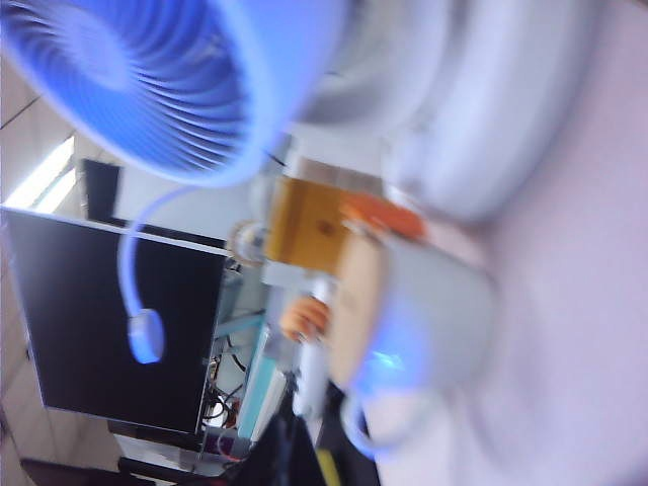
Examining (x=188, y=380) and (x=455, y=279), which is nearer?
(x=455, y=279)

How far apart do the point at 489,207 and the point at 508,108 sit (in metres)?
0.06

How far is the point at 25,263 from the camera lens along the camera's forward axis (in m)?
0.70

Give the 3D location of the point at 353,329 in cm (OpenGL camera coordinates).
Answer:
(1.3, -5.0, -25.9)

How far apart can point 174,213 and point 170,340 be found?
0.771ft

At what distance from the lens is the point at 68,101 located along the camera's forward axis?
0.990 ft

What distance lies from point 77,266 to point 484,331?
65.3cm

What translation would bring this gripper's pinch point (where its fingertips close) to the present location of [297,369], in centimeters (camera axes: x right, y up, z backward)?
(-3.0, -11.7, -45.9)

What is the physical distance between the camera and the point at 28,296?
0.74 metres

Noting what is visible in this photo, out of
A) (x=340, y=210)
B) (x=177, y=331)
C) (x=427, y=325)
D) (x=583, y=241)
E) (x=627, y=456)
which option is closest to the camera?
(x=627, y=456)

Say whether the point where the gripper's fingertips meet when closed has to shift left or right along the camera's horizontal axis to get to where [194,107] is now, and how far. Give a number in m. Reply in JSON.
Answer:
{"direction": "left", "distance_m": 0.069}

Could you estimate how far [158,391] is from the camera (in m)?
0.88

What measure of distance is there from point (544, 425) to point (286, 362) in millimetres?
562

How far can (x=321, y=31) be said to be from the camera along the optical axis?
22.9 centimetres

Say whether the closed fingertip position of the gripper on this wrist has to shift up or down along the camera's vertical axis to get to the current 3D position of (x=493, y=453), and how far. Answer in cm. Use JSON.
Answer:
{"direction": "down", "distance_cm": 7.5}

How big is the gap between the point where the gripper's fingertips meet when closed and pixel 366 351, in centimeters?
14.9

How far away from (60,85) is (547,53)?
0.28m

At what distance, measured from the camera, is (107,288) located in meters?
0.74

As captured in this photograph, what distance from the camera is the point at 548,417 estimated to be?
8.27 inches

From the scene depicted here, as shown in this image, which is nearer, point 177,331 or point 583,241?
point 583,241

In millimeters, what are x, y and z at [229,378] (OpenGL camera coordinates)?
(-235, -319, -1078)

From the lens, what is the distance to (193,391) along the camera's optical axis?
2.923ft

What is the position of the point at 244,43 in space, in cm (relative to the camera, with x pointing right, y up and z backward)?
(-3.7, 8.7, -20.2)

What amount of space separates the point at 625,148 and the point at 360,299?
143 mm

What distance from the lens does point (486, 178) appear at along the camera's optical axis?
0.24 metres

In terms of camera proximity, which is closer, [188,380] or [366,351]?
[366,351]

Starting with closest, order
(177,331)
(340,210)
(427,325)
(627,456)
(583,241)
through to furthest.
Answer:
(627,456) → (583,241) → (427,325) → (340,210) → (177,331)
